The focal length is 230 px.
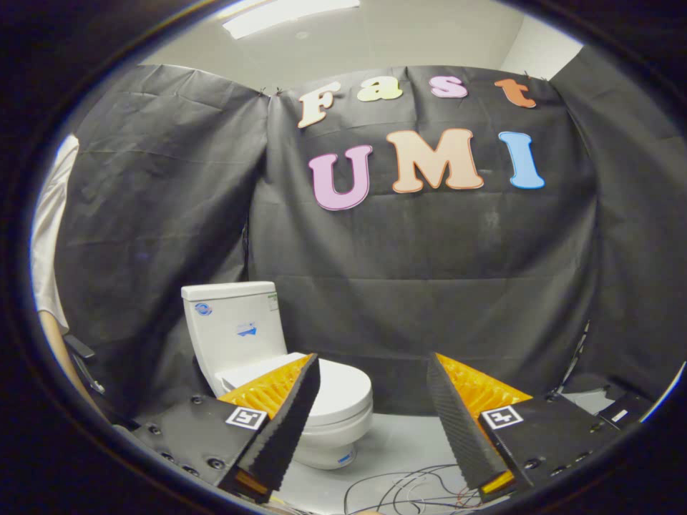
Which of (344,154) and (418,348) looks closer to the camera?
(418,348)

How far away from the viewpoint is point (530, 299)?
61.1 cm

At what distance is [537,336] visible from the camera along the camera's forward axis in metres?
0.574

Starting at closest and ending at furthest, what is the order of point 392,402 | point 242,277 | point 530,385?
point 530,385, point 392,402, point 242,277

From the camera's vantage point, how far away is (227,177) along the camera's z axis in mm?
924

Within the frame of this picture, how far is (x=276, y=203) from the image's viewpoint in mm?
1024

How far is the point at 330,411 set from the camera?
0.388 meters

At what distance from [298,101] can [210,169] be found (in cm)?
63.4

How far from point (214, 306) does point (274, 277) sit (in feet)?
1.323

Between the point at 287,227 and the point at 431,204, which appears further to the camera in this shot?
the point at 287,227

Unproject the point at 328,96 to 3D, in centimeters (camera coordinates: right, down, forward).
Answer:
(-11.9, -93.2, 91.7)

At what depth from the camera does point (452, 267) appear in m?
0.738

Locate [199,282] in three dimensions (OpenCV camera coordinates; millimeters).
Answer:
(-601, 109, 830)

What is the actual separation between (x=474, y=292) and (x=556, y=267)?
339 millimetres

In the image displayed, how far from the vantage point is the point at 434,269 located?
76.3 cm

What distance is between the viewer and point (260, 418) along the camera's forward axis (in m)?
0.061

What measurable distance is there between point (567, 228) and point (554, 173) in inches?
10.05

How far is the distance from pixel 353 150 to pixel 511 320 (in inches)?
37.86

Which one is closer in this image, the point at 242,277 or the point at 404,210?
the point at 404,210

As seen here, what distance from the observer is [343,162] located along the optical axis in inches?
35.06

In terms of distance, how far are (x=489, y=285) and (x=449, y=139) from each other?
0.638 m

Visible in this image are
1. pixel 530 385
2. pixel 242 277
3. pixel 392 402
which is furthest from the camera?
pixel 242 277

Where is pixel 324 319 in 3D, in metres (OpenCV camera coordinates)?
(-0.082, 0.285, 0.918)
